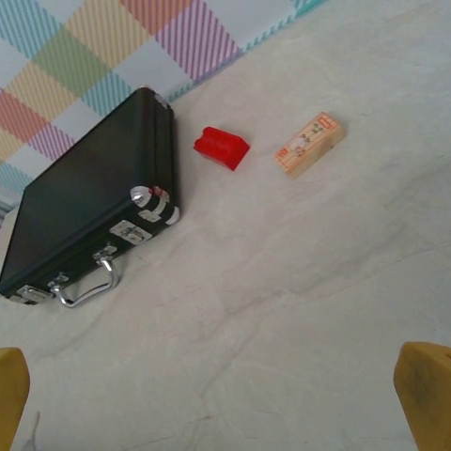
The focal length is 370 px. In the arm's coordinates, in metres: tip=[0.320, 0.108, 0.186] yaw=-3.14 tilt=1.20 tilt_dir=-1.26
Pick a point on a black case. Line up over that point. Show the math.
Black case: at (86, 240)
Going straight down, the gripper lands at: (404, 434)
Offset right in the picture ≈ -0.263 m
Offset up in the picture ≈ 0.210 m
Picture right, in the arm's axes = (cos(yaw), sin(yaw)) = (cos(-3.14), sin(-3.14)) = (-1.000, -0.002)
Picture up, in the arm's axes = (-sin(yaw), cos(yaw)) = (0.002, -1.000)
Move = offset right × picture right + offset up × picture up = -0.263 × (-1.000, -0.002) + 0.210 × (0.002, -1.000) = (0.263, -0.209) m
Goal = tip + move = (0.320, 0.108) + (0.263, -0.209) = (0.583, -0.101) m
Distance to move = √(0.263² + (-0.209)²) = 0.336 m
Lined up to begin with (within 0.02 m)? 0.336 ≥ 0.02, so no
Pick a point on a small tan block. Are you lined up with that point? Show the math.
Small tan block: at (310, 144)
Going straight down, the gripper lands at: (404, 434)
Offset right in the picture ≈ -0.005 m
Offset up in the picture ≈ 0.222 m
Picture right, in the arm's axes = (cos(yaw), sin(yaw)) = (cos(-3.14), sin(-3.14)) = (-1.000, -0.002)
Picture up, in the arm's axes = (-sin(yaw), cos(yaw)) = (0.002, -1.000)
Move = offset right × picture right + offset up × picture up = -0.005 × (-1.000, -0.002) + 0.222 × (0.002, -1.000) = (0.005, -0.222) m
Goal = tip + move = (0.320, 0.108) + (0.005, -0.222) = (0.325, -0.114) m
Distance to move = √(0.005² + (-0.222)²) = 0.222 m
Lined up (within 0.02 m)? 0.222 ≥ 0.02, so no
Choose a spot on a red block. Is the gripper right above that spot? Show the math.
Red block: at (223, 147)
Going straight down, the gripper lands at: (404, 434)
Offset right in the picture ≈ -0.092 m
Offset up in the picture ≈ 0.272 m
Picture right, in the arm's axes = (cos(yaw), sin(yaw)) = (cos(-3.14), sin(-3.14)) = (-1.000, -0.002)
Picture up, in the arm's axes = (-sin(yaw), cos(yaw)) = (0.002, -1.000)
Move = offset right × picture right + offset up × picture up = -0.092 × (-1.000, -0.002) + 0.272 × (0.002, -1.000) = (0.093, -0.272) m
Goal = tip + move = (0.320, 0.108) + (0.093, -0.272) = (0.413, -0.164) m
Distance to move = √(0.093² + (-0.272)²) = 0.287 m
Lined up (within 0.02 m)? 0.287 ≥ 0.02, so no
